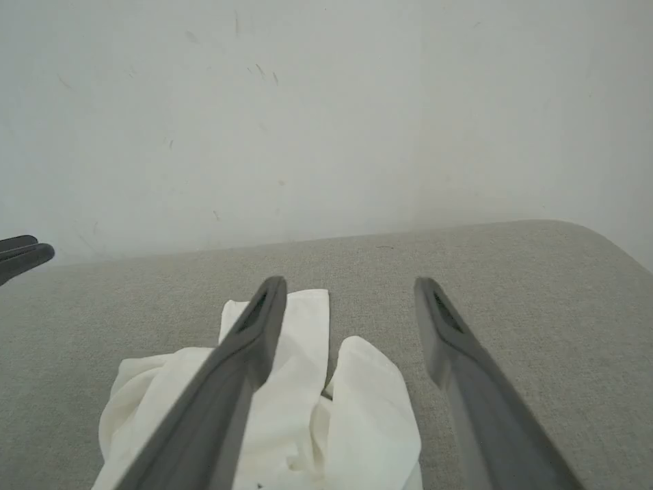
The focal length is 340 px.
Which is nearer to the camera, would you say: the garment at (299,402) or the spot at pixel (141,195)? Of the garment at (299,402) and the spot at pixel (141,195), the shallower in depth is the garment at (299,402).
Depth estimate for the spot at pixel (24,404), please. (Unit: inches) In camera coordinates, the spot at pixel (24,404) has a depth of 11.1 inches.
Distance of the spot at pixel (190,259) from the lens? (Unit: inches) Measured from the camera, the spot at pixel (190,259) is 18.3 inches away.
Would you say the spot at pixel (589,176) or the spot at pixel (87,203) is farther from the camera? Between the spot at pixel (589,176) and the spot at pixel (87,203), the more distant from the lens is the spot at pixel (87,203).
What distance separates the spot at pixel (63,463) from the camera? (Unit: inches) The spot at pixel (63,463) appears at a camera distance of 9.2 inches.
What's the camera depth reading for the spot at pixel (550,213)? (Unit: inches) Measured from the camera, the spot at pixel (550,213) is 21.9 inches away.
